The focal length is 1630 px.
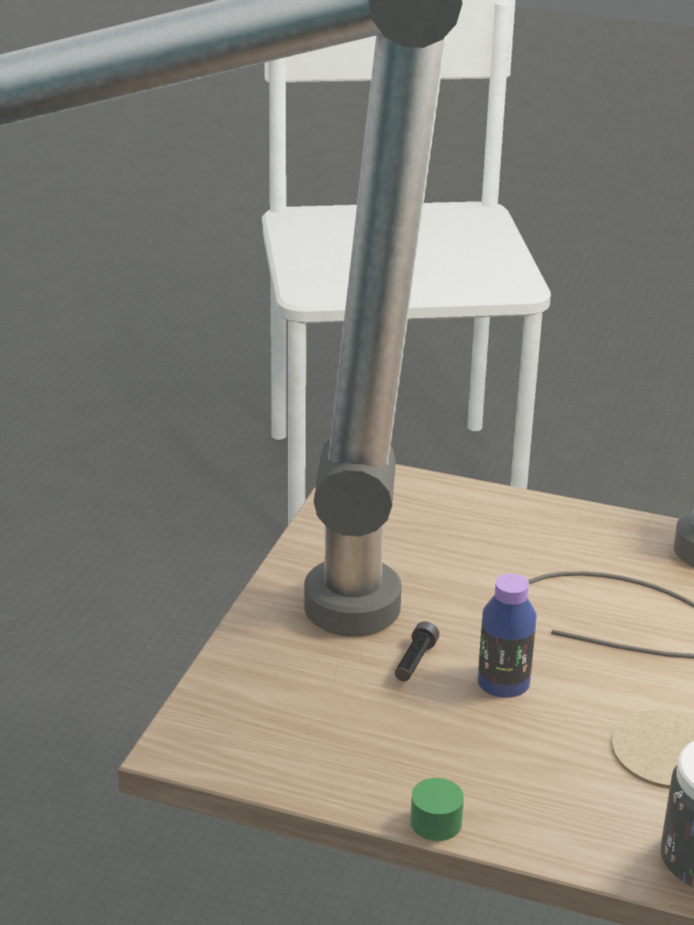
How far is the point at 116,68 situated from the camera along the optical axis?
1315 mm

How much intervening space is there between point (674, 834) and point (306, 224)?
172.2 centimetres

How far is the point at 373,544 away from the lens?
5.085 ft

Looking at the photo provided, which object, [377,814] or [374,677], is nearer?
[377,814]

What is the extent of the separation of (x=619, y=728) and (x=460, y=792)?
0.19 m

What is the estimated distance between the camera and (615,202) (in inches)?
163.90

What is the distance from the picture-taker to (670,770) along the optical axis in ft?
4.64

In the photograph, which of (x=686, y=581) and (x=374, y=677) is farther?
(x=686, y=581)

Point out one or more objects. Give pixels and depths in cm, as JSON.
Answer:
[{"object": "bottle", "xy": [507, 639], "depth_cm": 146.7}]

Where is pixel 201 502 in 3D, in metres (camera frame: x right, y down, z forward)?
(-0.260, 0.072, 2.906)

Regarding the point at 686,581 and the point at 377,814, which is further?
the point at 686,581

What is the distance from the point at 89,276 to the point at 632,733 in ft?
8.22

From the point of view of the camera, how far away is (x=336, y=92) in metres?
4.88

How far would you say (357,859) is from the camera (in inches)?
84.99

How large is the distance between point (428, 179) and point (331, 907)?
256.9 cm

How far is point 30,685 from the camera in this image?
245.8 centimetres

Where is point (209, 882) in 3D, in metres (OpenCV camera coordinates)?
(-0.179, 0.546, 2.119)

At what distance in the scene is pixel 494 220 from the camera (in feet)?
9.36
